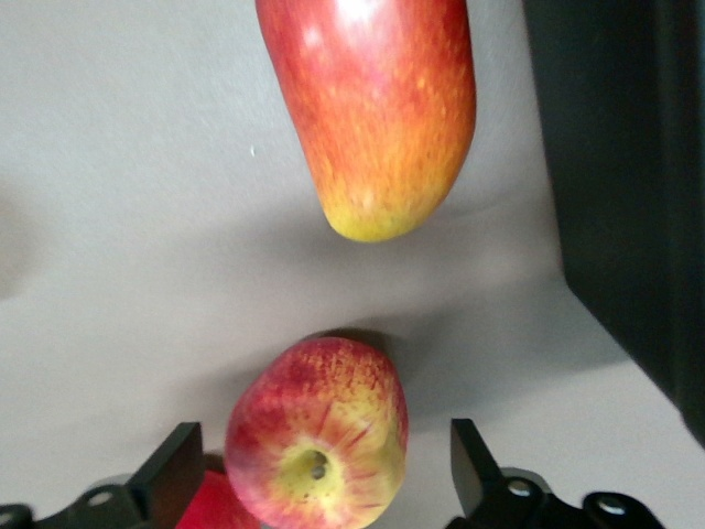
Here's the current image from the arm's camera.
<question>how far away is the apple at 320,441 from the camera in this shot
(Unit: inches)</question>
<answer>5.7 in</answer>
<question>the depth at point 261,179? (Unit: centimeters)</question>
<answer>17.9 cm</answer>
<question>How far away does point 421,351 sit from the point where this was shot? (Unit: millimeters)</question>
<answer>199 mm</answer>
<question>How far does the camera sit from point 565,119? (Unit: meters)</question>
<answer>0.144 m</answer>
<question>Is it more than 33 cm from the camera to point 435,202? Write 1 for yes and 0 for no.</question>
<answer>0</answer>
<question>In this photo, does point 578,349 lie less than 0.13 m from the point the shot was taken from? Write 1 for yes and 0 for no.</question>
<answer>0</answer>
